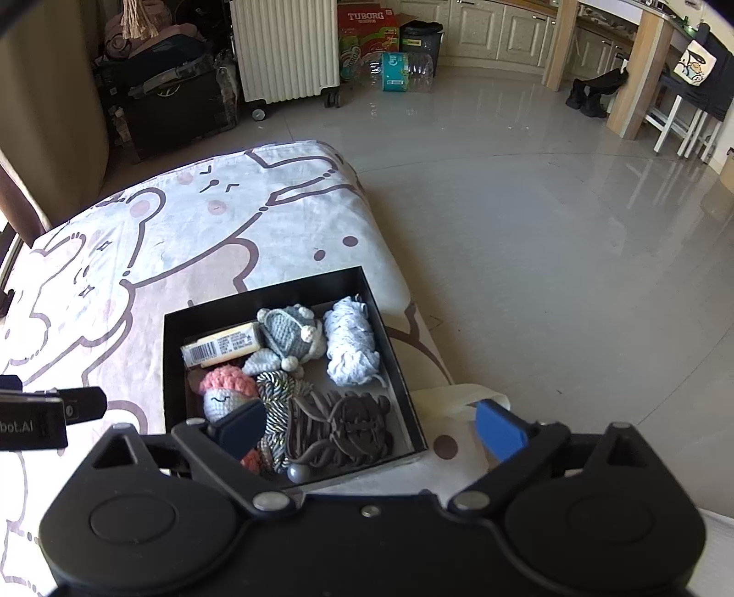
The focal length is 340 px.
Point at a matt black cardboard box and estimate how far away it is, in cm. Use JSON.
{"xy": [285, 285], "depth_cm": 31.1}
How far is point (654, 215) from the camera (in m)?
0.818
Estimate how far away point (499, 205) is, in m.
0.757
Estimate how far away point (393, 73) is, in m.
1.077
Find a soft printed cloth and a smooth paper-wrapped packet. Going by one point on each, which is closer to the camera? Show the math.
Soft printed cloth: at (138, 257), depth ≈ 42.3 cm
Smooth paper-wrapped packet: at (220, 349), depth ≈ 28.5 cm
Compare the depths: 28.5 < 42.3
Answer: smooth paper-wrapped packet
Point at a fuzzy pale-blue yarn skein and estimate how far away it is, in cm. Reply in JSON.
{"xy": [351, 345], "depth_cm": 30.0}
